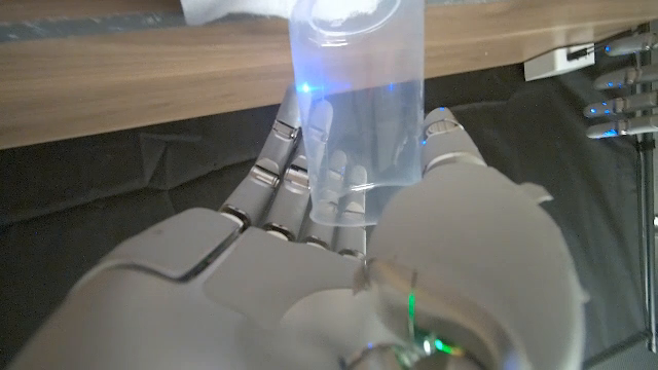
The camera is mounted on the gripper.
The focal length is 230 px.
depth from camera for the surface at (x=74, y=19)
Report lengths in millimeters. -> The surface at (x=74, y=19) sits about 142 mm away.
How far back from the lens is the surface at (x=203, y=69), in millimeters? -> Around 240 mm.
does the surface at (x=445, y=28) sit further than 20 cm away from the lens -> Yes.
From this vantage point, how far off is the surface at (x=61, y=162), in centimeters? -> That's 36.4 cm.
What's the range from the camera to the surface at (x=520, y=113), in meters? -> Its depth is about 0.583 m.
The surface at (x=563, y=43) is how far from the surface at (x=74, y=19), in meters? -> Best guess: 0.776 m.
